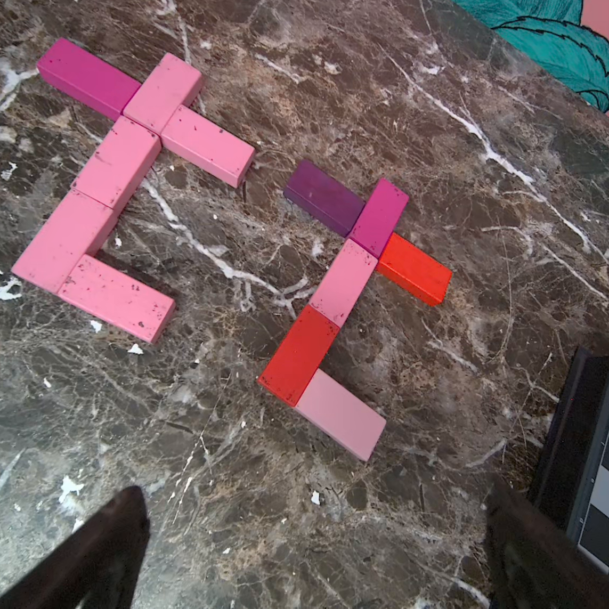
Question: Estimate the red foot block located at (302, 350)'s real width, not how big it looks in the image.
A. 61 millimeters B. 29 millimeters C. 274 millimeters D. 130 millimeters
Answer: B

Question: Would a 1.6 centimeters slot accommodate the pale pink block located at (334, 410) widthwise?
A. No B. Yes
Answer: A

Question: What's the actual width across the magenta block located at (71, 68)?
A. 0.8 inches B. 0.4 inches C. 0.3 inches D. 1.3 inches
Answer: D

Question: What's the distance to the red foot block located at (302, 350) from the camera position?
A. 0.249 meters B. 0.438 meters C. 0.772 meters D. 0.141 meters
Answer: A

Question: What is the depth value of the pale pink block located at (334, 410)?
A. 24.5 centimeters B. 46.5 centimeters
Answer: A

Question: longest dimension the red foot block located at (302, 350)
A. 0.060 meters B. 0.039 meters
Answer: A

